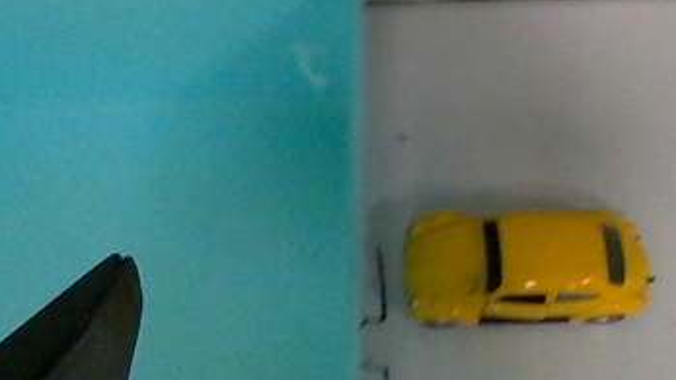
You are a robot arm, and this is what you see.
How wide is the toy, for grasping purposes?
46 millimeters
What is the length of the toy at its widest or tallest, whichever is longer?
102 millimeters
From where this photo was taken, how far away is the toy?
309 millimeters
